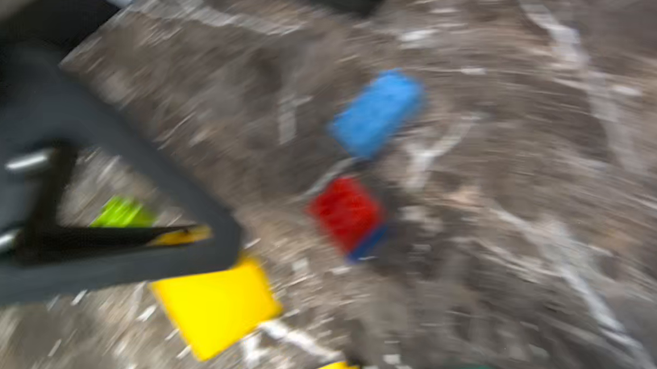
The blue brick at [387, 102] is approximately 37mm in width.
The overall length of the blue brick at [387, 102] works out to 69mm.
The image puts the blue brick at [387, 102] at a depth of 281mm.
